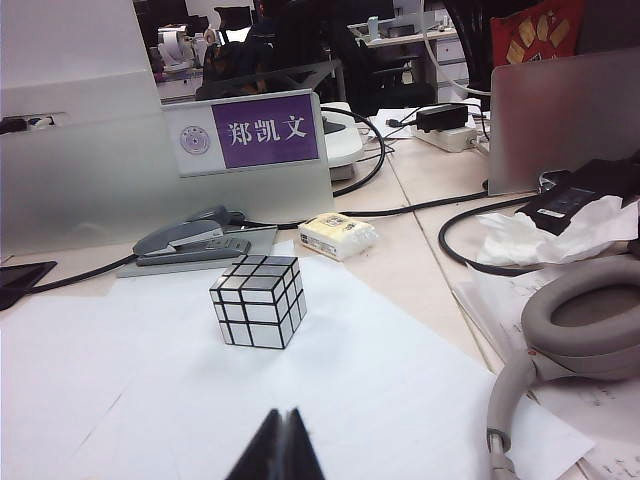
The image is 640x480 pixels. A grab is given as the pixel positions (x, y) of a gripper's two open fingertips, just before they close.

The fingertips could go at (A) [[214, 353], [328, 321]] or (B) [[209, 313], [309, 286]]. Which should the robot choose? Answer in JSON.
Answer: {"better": "B", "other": "misses"}

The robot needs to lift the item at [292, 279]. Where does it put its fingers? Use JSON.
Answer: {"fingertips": [[212, 308], [311, 295]]}

